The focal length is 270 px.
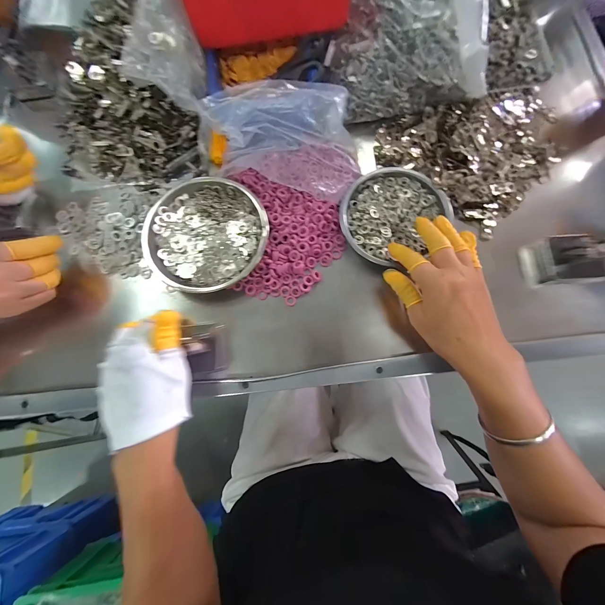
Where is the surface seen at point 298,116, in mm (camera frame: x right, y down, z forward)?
(-5, -205, 292)

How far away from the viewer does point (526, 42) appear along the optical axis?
15.05 inches

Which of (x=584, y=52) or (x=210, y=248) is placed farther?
(x=584, y=52)

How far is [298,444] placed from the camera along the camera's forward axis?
0.406 m

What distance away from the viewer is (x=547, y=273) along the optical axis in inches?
12.61

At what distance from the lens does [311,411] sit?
16.54 inches

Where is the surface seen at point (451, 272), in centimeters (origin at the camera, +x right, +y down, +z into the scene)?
(14.2, -2.9, 25.2)

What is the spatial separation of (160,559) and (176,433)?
11.0 cm

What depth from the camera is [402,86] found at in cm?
34.0

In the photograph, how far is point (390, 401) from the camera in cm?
39.6

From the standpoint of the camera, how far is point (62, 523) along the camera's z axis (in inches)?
27.30

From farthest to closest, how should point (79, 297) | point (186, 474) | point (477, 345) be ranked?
point (186, 474), point (79, 297), point (477, 345)

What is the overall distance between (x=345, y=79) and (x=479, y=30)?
0.151 metres

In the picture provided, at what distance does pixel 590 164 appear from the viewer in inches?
16.11

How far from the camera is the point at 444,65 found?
1.060ft

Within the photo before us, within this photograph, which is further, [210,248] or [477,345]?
[210,248]

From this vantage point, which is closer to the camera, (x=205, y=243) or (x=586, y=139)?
(x=205, y=243)

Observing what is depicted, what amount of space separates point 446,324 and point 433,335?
0.018 meters

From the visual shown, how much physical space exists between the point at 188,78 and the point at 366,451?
54.9 centimetres

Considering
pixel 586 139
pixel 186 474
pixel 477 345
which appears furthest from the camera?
pixel 186 474

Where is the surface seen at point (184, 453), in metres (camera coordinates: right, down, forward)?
(-0.379, 0.485, 0.852)

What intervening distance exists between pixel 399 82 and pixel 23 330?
0.611 m

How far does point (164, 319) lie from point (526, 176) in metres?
0.464
